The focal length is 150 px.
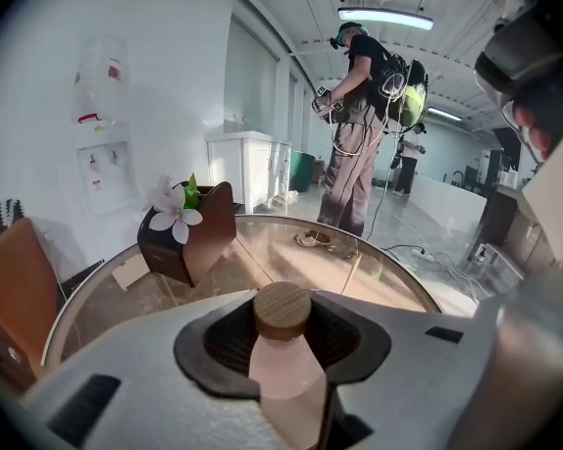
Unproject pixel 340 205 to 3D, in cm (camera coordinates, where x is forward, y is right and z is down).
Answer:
(88.2, 37.1, -12.1)

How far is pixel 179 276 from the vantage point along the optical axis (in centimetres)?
16.9

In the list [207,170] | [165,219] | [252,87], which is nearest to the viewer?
[165,219]

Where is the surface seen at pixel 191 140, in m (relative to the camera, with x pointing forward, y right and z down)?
(0.919, -0.681, -0.636)

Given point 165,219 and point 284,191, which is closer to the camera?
point 165,219

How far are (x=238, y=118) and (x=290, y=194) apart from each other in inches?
45.57

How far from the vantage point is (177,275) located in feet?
0.558

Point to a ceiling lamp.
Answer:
(384,16)

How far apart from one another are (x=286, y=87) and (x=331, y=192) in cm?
245.0

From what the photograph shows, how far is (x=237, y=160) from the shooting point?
1.024 meters

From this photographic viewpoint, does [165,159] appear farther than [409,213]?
No

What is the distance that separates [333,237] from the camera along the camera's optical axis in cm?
33.4

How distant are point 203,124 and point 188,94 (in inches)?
10.19

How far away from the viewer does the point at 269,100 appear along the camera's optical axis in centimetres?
183.4

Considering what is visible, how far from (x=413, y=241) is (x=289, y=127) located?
9.168ft

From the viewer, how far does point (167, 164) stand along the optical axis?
2.652 feet

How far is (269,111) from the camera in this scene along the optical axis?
191.9 cm

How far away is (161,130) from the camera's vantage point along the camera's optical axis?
27.05 inches
